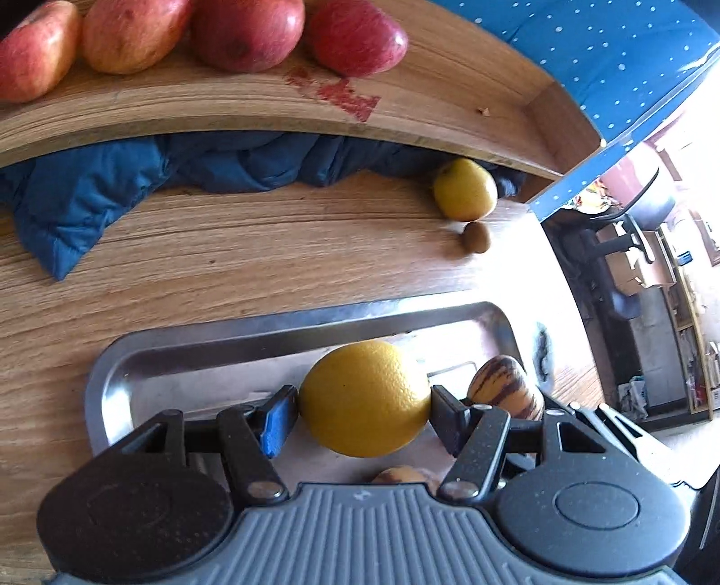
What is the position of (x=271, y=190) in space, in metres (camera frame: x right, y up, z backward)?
(-0.064, 0.083, -0.213)

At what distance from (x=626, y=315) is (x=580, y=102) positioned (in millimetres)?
1352

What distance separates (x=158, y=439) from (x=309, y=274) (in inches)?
5.63

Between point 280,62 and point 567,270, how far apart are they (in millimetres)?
1835

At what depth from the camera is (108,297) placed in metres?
0.142

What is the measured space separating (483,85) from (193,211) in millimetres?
311

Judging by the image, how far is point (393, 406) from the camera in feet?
0.405

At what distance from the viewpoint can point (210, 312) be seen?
0.169 metres

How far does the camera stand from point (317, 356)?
7.30 inches

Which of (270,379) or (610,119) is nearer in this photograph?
(270,379)

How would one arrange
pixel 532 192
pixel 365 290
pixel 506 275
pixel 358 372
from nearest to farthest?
pixel 358 372 < pixel 365 290 < pixel 506 275 < pixel 532 192

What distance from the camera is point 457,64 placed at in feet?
0.810

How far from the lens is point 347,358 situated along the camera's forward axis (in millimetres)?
132

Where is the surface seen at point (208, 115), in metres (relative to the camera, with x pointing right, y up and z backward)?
(-0.078, 0.098, -0.132)

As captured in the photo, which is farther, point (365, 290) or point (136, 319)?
point (365, 290)

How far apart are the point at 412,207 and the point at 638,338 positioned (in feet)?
7.628

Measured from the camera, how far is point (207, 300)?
170 millimetres

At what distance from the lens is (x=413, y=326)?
0.218 meters

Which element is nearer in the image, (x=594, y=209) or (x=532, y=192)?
(x=532, y=192)

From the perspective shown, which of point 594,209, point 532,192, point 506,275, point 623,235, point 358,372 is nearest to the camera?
point 358,372

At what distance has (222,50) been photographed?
123 millimetres

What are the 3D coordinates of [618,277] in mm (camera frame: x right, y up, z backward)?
(1143, 149, -1176)

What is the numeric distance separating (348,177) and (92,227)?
191 mm
